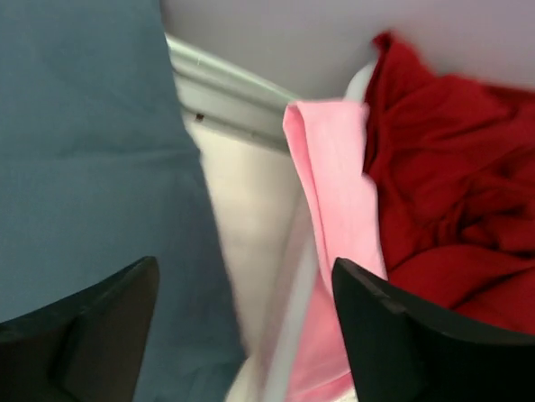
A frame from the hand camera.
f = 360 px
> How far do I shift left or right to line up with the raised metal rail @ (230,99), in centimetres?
Best guess: 1.4 centimetres left.
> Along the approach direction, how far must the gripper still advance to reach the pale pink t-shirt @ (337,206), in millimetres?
That'd be 63 millimetres.
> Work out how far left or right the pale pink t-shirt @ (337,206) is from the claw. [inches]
From here, 2.2 inches right.
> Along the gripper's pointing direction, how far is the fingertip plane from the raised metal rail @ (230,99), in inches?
8.3 inches from the fingertips.
